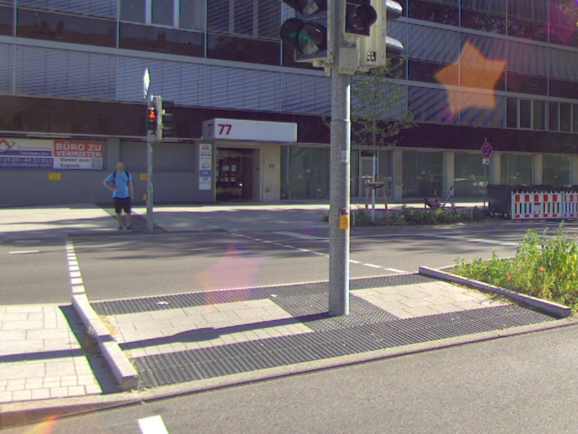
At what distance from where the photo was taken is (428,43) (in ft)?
103

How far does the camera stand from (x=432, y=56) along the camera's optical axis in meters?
31.3

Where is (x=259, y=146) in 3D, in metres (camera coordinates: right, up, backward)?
(-1.35, 3.26, -28.59)

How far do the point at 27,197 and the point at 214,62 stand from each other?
30.1ft

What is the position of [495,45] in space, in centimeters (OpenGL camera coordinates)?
(1222, 970, -3302)

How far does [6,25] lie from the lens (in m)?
23.9

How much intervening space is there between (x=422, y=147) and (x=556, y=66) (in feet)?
37.9

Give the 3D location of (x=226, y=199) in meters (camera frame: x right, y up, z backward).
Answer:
(-2.75, 0.80, -27.80)

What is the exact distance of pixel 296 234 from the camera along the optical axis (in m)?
14.7

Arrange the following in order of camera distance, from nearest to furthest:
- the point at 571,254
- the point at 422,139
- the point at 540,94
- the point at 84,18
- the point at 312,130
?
1. the point at 571,254
2. the point at 84,18
3. the point at 312,130
4. the point at 422,139
5. the point at 540,94

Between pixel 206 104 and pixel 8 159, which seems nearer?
pixel 8 159

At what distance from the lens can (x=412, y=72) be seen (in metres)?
31.1

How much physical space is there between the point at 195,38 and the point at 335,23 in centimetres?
2229

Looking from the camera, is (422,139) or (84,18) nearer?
(84,18)

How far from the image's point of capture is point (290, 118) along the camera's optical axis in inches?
1125

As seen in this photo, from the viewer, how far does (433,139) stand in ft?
105

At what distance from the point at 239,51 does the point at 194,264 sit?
1982cm

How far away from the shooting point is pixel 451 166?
1306 inches

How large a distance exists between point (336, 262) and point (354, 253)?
4.75 m

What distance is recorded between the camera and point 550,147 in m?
35.7

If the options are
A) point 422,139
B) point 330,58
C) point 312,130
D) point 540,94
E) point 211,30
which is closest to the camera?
point 330,58

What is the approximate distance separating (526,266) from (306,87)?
23.0 metres
